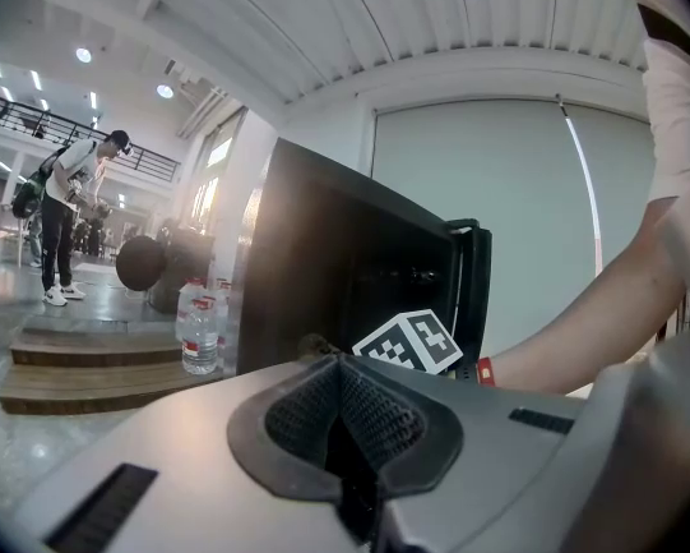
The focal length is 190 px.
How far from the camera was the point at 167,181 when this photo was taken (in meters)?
4.56

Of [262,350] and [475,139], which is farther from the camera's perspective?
[475,139]

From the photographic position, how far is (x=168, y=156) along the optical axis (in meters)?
4.43

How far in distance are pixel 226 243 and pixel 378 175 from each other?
219.5 cm

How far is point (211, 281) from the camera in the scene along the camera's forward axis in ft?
5.77

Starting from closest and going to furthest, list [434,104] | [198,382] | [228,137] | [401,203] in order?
[401,203] < [198,382] < [434,104] < [228,137]

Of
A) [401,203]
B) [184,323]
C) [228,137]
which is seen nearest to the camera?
[401,203]

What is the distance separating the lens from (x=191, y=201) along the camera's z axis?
422.1 centimetres

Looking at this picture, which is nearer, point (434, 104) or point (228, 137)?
point (434, 104)

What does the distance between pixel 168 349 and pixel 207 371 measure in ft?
1.26

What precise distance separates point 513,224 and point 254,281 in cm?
162.9

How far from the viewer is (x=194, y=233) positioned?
5.788 feet

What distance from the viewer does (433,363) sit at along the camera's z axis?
154mm

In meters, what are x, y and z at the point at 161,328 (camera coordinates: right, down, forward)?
(-1.662, 0.513, 1.340)

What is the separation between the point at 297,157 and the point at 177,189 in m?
7.62

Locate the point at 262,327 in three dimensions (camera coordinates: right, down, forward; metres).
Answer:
(-0.080, 0.051, 0.178)

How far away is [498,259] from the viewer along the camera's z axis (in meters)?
1.16

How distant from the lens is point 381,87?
4.536ft

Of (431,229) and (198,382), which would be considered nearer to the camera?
(431,229)

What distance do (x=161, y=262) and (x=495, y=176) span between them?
3110 mm

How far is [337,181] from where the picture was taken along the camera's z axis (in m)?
0.21

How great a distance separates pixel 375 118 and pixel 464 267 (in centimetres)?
208.8

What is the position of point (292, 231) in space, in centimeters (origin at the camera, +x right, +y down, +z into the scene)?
(-5.2, -4.4, 18.6)
